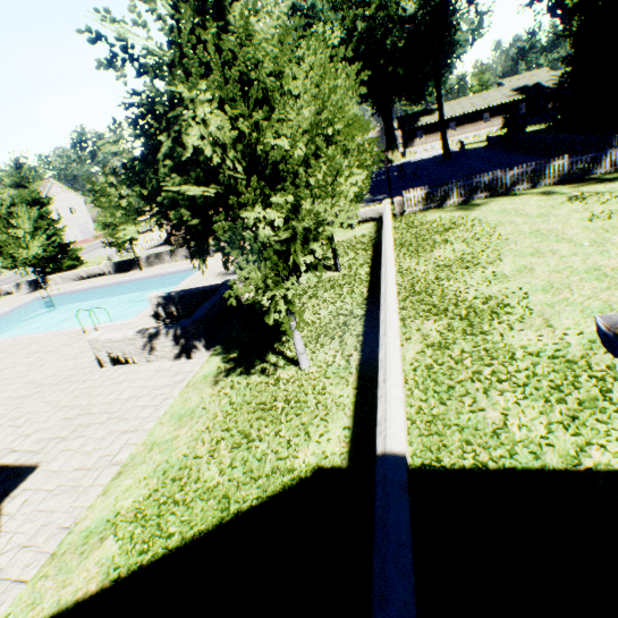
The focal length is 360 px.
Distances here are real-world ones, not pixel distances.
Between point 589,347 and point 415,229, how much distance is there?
11.0 meters

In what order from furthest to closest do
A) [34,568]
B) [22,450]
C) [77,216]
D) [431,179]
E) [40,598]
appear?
[77,216], [431,179], [22,450], [34,568], [40,598]

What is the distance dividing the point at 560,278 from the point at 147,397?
10683 mm

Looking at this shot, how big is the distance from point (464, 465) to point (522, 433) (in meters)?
1.06

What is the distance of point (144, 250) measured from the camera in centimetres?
3319

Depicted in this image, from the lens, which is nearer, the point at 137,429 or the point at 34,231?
the point at 137,429

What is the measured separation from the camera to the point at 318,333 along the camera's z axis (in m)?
9.61

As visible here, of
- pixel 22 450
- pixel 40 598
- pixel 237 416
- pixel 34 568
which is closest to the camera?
pixel 40 598

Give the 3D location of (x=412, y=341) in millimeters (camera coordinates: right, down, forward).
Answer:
(2285, 719, 8361)

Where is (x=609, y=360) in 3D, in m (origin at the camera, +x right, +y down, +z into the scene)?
(5.03, 0.84, 6.48)

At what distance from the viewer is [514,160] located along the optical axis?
95.1ft

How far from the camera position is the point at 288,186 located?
5.81 metres

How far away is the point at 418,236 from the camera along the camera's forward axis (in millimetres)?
15740

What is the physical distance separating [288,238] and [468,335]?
14.8ft

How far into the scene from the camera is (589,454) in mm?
4949

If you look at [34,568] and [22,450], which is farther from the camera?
[22,450]

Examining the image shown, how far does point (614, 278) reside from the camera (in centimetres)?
889

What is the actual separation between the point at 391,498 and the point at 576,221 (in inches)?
521

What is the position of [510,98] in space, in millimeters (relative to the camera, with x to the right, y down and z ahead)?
(30726, -32412, 55645)

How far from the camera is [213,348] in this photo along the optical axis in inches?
409

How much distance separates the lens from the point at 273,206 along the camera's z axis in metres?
6.13

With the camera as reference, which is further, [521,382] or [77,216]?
[77,216]

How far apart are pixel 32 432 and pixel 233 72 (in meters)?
9.13
